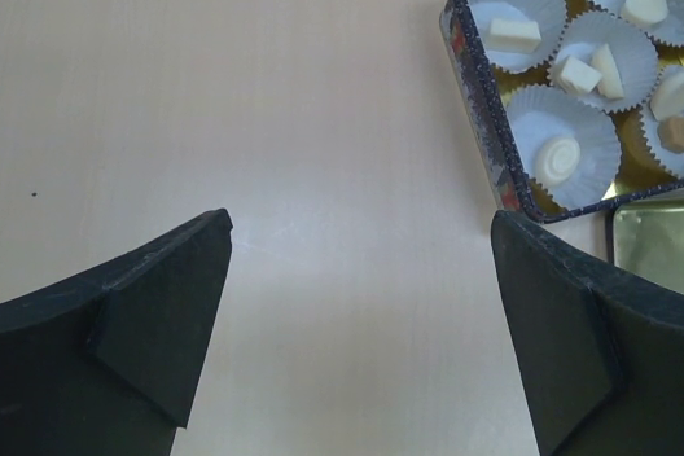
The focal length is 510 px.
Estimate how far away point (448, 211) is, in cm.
33.7
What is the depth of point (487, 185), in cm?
34.4
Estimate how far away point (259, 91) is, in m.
0.34
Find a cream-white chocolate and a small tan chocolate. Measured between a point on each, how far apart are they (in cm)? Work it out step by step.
Cream-white chocolate: at (560, 154), depth ≈ 33.4 cm
Small tan chocolate: at (680, 132), depth ≈ 34.4 cm
Offset across the image ≈ 8.8 cm
Depth offset = 34.4 - 33.4 = 1.0 cm
Distance = sqrt(offset across the image^2 + depth offset^2) = sqrt(8.8^2 + 1.0^2) = 8.9 cm
